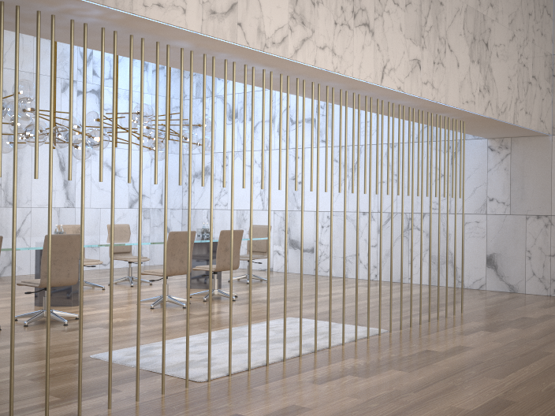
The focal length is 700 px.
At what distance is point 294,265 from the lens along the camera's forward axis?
46.1 ft

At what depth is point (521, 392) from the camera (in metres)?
5.20

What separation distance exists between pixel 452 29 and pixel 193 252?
5.25 m

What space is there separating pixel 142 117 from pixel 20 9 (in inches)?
40.1

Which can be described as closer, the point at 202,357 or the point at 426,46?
the point at 202,357

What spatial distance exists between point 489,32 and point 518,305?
148 inches

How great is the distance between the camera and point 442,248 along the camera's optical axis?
12.2 metres

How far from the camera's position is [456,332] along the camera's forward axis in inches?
303

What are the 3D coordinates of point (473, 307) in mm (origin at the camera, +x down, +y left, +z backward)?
(1346, -2637, -9650)

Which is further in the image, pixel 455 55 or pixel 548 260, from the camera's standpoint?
pixel 548 260

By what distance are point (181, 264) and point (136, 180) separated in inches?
242

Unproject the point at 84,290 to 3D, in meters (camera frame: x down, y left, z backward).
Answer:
(1.27, 2.96, -10.58)

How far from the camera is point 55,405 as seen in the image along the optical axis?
14.8 ft

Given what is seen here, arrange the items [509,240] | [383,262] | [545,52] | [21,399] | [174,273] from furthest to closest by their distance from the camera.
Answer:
[383,262] > [509,240] > [545,52] > [174,273] > [21,399]

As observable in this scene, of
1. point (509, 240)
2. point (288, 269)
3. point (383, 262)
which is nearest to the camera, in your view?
point (509, 240)

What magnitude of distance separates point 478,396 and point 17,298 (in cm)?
674

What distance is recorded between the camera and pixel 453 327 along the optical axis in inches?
315

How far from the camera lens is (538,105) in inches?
418

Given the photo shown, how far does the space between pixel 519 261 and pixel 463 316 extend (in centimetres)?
307

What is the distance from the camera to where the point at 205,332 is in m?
7.30

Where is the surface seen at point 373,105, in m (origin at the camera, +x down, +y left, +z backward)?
(-1.17, -1.09, -8.05)

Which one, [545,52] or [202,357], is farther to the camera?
[545,52]

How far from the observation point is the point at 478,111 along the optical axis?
8.72 meters
